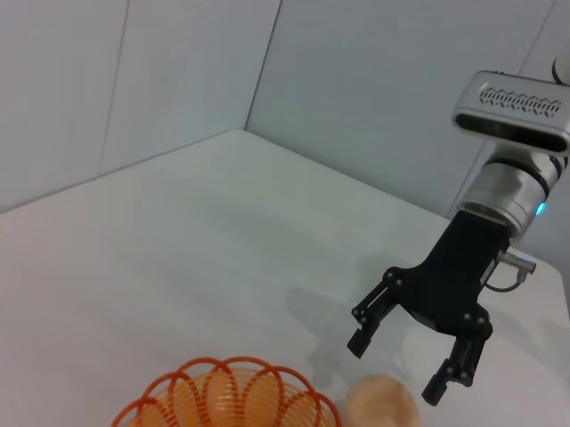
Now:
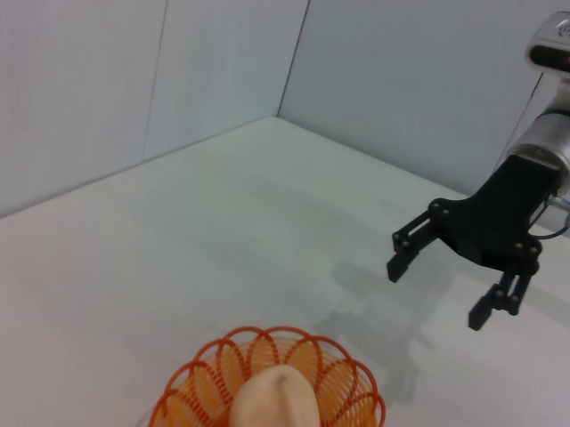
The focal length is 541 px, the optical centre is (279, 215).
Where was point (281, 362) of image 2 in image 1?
[240, 395]
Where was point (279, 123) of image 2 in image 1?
[246, 137]
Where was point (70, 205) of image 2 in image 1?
[18, 220]
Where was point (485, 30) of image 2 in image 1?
[452, 52]
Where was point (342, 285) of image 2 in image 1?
[306, 308]
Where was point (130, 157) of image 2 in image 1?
[86, 170]
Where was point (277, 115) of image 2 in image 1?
[245, 127]
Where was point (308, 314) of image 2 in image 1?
[270, 340]
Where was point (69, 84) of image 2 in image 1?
[19, 92]
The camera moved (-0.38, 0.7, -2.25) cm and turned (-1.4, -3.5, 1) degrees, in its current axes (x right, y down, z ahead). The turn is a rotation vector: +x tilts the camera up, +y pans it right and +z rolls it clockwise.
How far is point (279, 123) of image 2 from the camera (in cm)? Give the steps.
In image 1: (246, 137)
Lens distortion: small
Without the rotation = (246, 137) rotated by (1.4, 3.5, -1) degrees = (278, 124)
Disparity in x = 278 − 279 = -1 px, too small to triangulate
Depth by eye ≈ 100.5 cm
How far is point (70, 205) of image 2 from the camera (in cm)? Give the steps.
In image 1: (18, 220)
Lens distortion: small
Without the rotation = (18, 220) rotated by (1.4, 3.5, -1) degrees = (58, 211)
Disparity in x = 58 − 70 = -12 px
Pixels from centre = 58 − 279 = -221 px
Depth = (focal length × move right − pixels from centre × move ahead) ÷ disparity = (541 × (-0.38) − (-221) × (-2.25)) ÷ (-12) = (-205.58 − 497.25) ÷ (-12) = -702.83 ÷ (-12) = 58.6 cm
